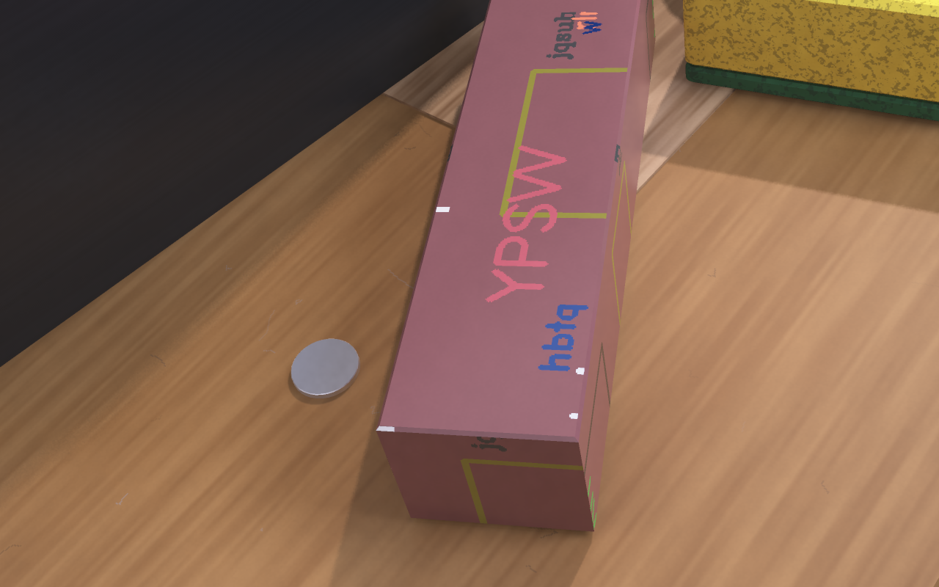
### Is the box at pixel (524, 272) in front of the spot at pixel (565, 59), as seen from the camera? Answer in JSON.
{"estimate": true}

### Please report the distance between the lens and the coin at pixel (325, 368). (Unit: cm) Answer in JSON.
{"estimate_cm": 32.2}

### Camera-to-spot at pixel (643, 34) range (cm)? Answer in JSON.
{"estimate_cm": 35.2}

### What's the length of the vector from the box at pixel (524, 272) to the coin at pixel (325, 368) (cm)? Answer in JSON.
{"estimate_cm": 7.0}

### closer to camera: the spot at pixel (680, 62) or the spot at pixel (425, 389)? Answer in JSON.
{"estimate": "spot at pixel (425, 389)"}

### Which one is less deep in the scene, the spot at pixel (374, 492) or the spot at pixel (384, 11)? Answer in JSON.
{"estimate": "spot at pixel (374, 492)"}

